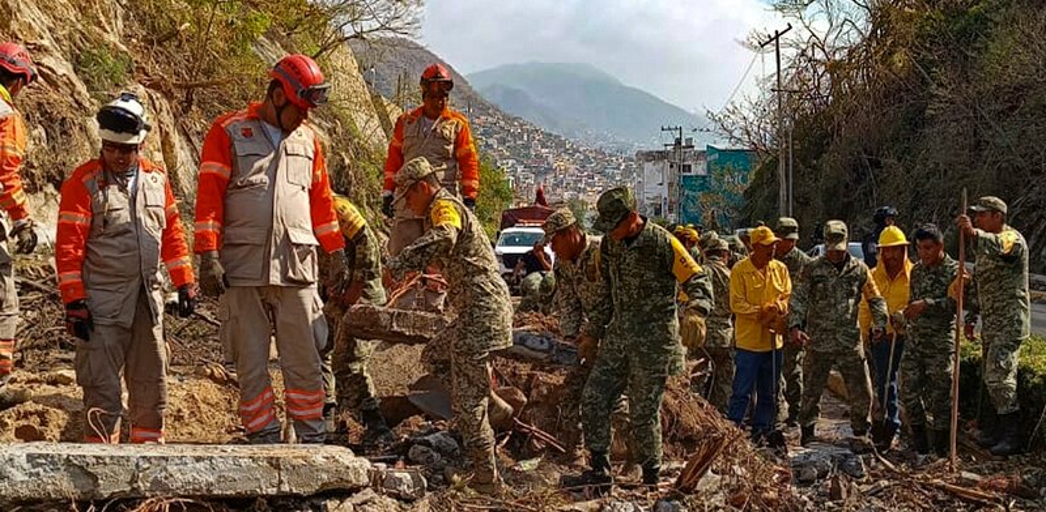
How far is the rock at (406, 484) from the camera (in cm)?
471.9
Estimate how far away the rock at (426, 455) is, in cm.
597.3
